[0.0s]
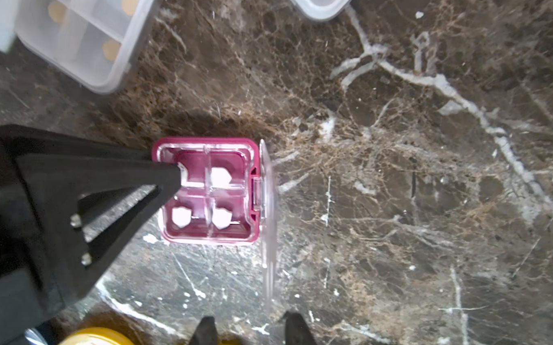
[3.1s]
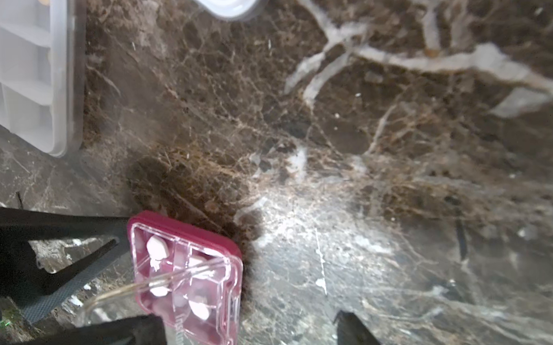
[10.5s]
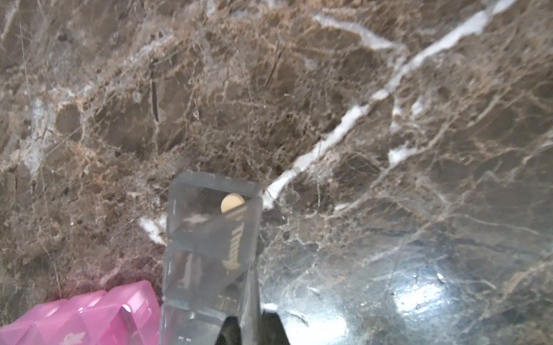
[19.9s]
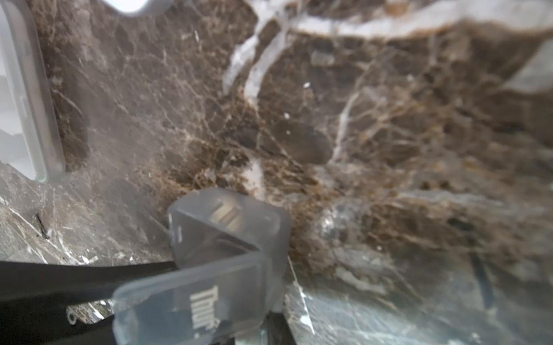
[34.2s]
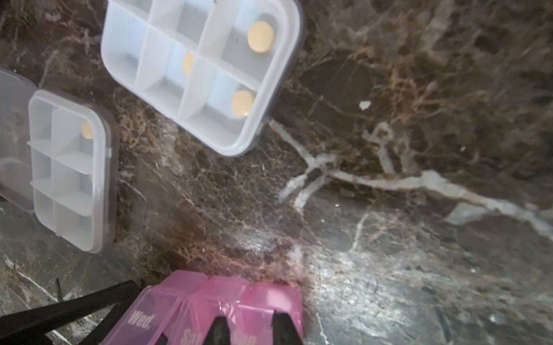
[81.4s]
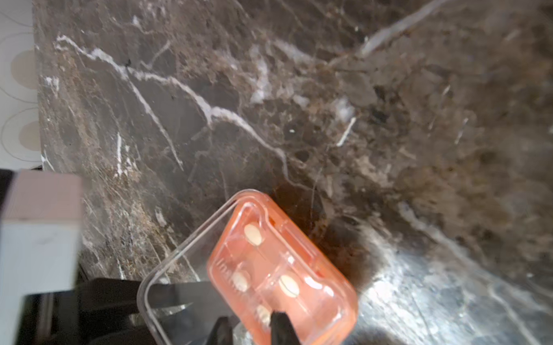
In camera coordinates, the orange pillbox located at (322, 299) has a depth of 120mm.
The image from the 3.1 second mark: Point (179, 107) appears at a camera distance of 131mm.
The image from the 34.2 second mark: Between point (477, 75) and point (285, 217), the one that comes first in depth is point (477, 75).
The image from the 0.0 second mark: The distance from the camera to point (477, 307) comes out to 218mm.
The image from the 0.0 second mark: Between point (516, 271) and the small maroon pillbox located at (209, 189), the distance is 223mm.
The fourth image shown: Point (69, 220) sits 185mm from the camera.
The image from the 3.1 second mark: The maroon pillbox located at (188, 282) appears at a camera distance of 136mm.
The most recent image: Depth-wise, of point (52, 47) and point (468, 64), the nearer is point (468, 64).
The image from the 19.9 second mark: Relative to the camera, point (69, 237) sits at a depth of 197mm.
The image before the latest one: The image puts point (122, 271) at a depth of 193mm.
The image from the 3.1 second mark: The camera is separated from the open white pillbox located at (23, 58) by 135mm.
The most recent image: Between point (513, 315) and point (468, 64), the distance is 75mm.
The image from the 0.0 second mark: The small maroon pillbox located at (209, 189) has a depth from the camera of 179mm.
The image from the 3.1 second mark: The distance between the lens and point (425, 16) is 93mm.
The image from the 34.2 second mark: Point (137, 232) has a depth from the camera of 179mm.
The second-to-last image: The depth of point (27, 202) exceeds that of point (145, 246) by 34mm.
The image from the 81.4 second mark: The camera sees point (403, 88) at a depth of 99mm.
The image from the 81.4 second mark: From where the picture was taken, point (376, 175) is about 110mm away.
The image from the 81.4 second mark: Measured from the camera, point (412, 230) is 107mm away.
